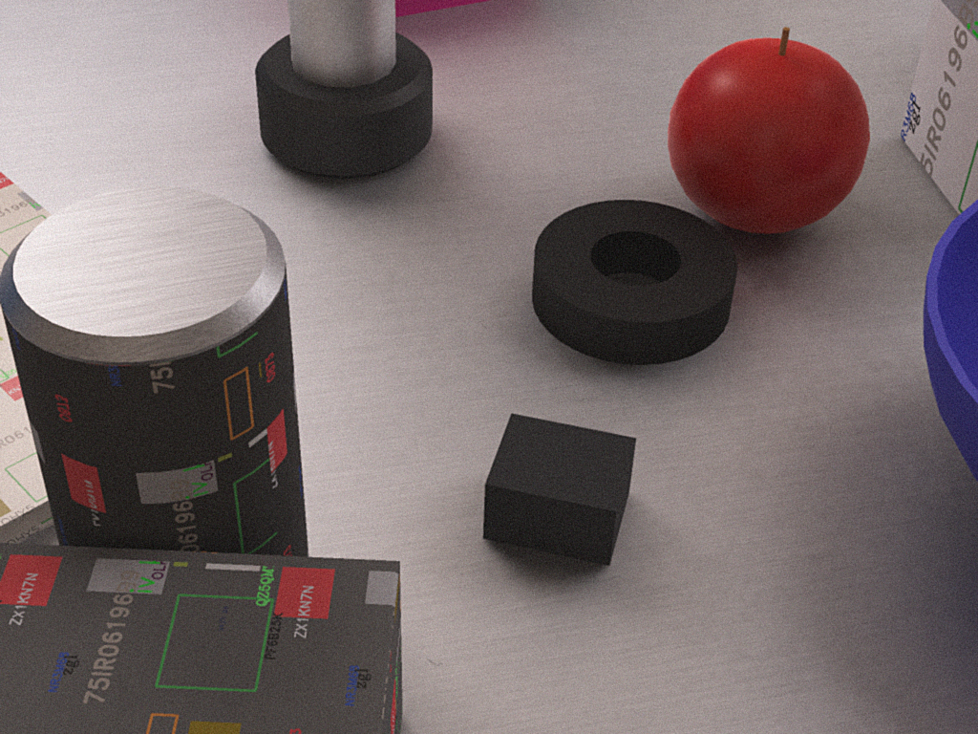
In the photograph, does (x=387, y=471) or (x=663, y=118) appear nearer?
(x=387, y=471)

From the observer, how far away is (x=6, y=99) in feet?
2.045

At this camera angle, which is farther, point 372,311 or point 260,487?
point 372,311

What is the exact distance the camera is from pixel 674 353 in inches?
19.88

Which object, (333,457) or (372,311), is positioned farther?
(372,311)

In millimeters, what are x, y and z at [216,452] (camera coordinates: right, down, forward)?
(-64, 20, 346)

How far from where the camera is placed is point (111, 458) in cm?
34.1

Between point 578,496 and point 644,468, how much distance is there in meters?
0.049

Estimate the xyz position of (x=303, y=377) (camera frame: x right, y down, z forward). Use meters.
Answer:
(-0.063, 0.004, 0.496)

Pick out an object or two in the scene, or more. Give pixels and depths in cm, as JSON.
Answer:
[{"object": "block", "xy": [559, 488], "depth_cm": 42.7}]

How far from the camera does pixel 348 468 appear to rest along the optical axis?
464 mm

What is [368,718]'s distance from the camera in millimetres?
320

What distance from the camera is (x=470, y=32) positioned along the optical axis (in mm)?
678

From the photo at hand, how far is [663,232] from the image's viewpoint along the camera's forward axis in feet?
1.745

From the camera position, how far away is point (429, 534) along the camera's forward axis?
44.4cm

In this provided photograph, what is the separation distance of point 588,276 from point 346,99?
126 mm

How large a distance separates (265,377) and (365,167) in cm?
24.6
